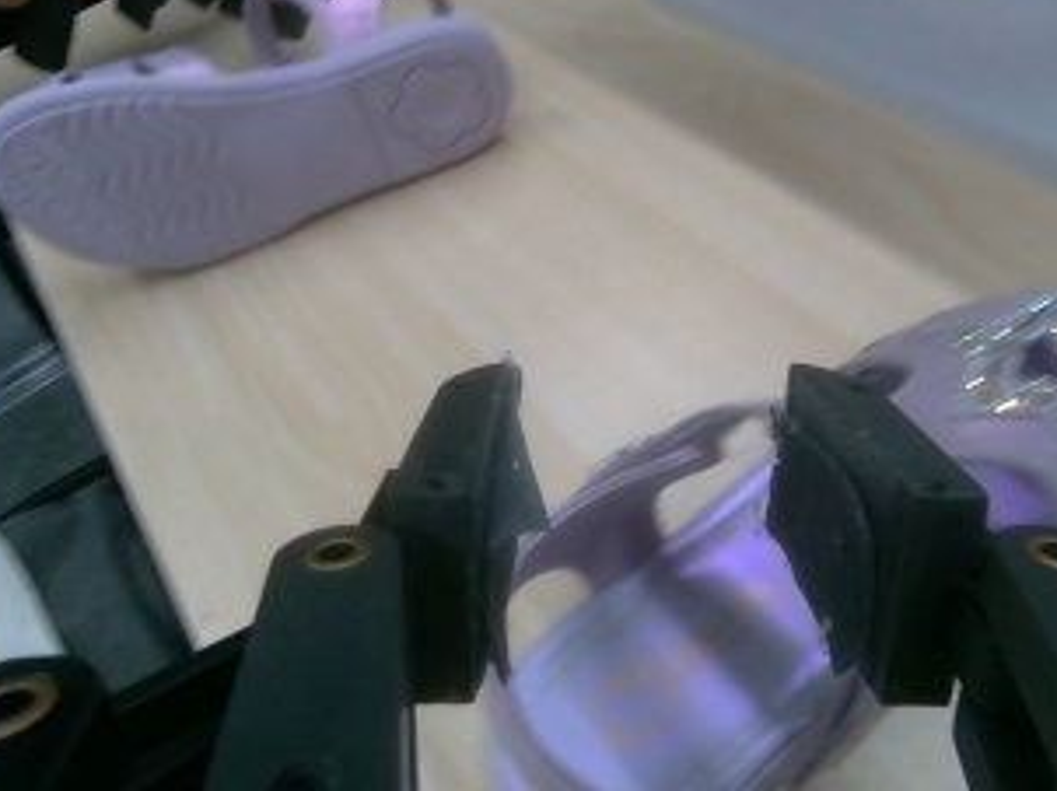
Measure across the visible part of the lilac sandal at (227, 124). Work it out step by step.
Physical size ~ 16.7 cm
Edges: (10, 216), (472, 22)
Apparent size = sqrt((472 - 10)**2 + (216 - 22)**2) = 501 px
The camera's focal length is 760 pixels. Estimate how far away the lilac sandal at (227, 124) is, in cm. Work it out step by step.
Distance from the camera = focal length * physical size / apparent size = 760 * 16.7 / 501 = 25.3 cm
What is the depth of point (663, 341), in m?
0.23
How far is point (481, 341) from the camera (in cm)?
24.2
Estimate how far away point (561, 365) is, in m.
0.23
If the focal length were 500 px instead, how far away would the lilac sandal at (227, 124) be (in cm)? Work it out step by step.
Distance from the camera = focal length * physical size / apparent size = 500 * 16.7 / 501 = 16.7 cm
